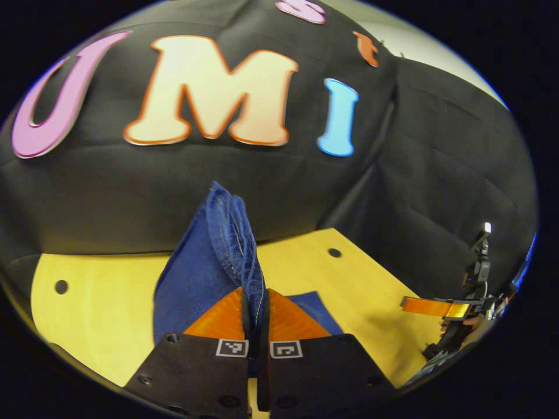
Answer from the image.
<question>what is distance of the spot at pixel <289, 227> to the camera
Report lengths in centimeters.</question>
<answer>Estimated at 58 cm.</answer>
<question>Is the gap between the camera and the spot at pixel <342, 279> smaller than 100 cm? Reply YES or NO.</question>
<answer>YES</answer>
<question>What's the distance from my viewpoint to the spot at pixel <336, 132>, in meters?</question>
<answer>The depth is 0.45 m.</answer>
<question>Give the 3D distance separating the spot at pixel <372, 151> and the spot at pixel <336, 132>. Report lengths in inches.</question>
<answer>Estimated: 8 in.</answer>
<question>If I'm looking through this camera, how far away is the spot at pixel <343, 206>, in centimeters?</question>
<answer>It's roughly 69 cm from the lens.</answer>
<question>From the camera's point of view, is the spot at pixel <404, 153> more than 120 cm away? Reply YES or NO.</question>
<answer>NO</answer>
